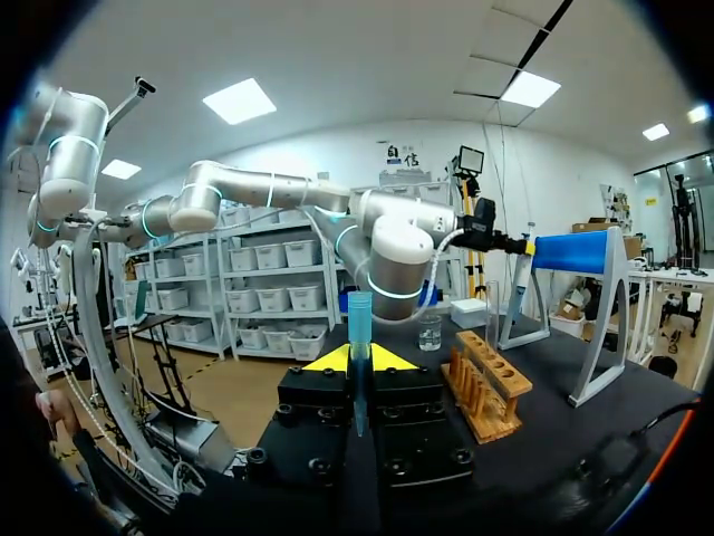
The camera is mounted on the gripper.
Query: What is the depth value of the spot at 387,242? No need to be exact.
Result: 35 centimetres.
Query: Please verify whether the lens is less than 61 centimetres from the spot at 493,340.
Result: Yes.
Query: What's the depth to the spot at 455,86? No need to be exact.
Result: 178 centimetres.
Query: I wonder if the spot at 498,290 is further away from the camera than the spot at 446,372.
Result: No.
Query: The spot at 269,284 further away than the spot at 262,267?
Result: Yes.
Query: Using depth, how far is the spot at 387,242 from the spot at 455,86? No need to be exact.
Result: 244 centimetres.
